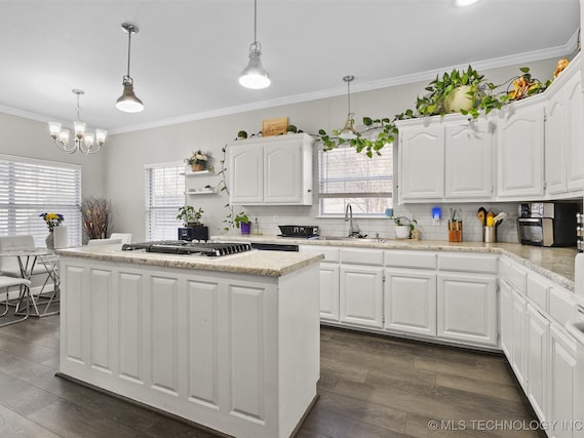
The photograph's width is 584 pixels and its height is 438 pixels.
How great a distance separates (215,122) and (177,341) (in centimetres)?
380

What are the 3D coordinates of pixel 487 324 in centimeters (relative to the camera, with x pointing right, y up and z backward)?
(165, -90, -277)

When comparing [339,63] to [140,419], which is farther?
[339,63]

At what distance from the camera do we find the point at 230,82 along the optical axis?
386cm

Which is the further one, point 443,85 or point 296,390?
point 443,85

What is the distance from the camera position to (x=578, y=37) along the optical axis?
9.21 feet

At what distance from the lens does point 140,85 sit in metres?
3.92

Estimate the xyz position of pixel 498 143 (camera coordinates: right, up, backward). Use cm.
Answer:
(188, 69, -298)

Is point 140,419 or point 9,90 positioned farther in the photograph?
point 9,90

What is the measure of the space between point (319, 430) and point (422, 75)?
3560 millimetres

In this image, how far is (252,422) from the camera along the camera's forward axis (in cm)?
168

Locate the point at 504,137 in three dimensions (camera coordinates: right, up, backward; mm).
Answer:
(1903, 727, -2931)

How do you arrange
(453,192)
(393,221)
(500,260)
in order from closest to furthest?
(500,260)
(453,192)
(393,221)

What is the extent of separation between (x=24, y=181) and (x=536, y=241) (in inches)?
253

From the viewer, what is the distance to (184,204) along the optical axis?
17.3ft

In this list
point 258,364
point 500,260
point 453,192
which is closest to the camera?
point 258,364

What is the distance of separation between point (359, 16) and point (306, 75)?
3.64 feet

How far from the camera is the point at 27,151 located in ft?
15.7

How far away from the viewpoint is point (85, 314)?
2.23 metres

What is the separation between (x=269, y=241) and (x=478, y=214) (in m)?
2.21

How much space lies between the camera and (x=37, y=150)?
4903mm

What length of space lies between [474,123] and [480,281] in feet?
4.80

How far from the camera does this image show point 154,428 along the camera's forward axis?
1823mm
